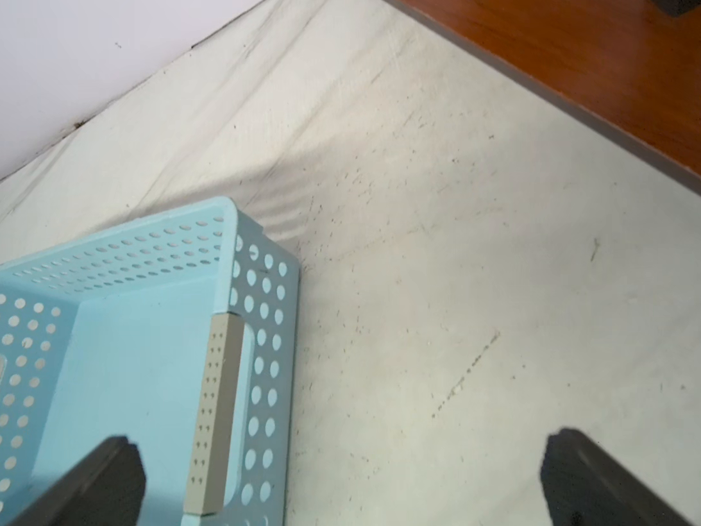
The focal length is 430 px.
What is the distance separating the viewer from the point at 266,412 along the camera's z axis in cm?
25.4

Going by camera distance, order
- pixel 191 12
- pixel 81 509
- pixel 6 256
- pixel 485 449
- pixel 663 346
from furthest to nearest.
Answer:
pixel 6 256, pixel 191 12, pixel 485 449, pixel 663 346, pixel 81 509

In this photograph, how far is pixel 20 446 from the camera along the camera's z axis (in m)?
0.379

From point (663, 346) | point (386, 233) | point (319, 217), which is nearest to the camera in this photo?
point (663, 346)

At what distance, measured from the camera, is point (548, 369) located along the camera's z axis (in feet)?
0.719

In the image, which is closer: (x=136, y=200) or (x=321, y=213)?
(x=321, y=213)

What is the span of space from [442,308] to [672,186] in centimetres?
12.6

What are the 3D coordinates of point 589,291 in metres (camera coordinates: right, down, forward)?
(0.117, 0.012, 0.219)

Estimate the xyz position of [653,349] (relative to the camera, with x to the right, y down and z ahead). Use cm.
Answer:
(13.4, 3.4, 20.1)

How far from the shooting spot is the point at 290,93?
374 millimetres

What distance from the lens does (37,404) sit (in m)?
0.392

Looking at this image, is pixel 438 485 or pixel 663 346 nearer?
pixel 663 346

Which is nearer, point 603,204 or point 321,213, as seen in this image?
point 603,204

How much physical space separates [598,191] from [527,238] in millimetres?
42

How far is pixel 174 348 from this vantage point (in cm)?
34.6

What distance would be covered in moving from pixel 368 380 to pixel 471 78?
7.73 inches

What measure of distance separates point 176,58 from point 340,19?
0.238 m

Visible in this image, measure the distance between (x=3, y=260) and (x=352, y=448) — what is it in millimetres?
563

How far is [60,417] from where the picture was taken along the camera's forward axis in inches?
15.33

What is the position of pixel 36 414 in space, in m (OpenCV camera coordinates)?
(-0.278, 0.122, 0.390)

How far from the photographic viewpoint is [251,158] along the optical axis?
1.223ft

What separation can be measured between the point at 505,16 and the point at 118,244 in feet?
0.992

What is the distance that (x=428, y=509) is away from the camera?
22.8 centimetres
